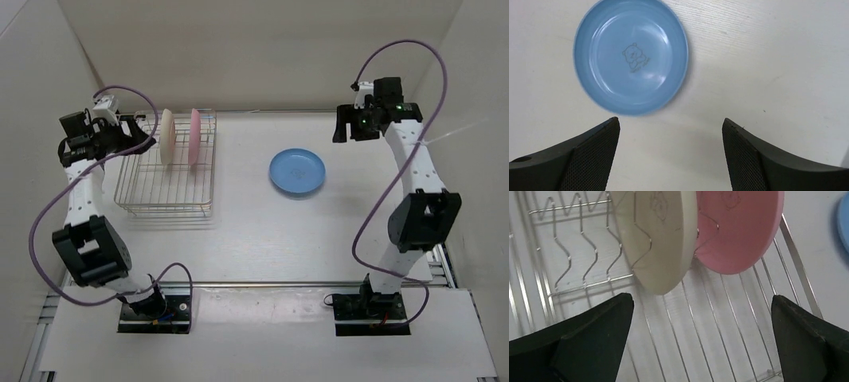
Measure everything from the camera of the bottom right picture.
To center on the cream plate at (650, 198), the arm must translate left.
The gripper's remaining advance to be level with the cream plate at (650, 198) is 16.2 centimeters.
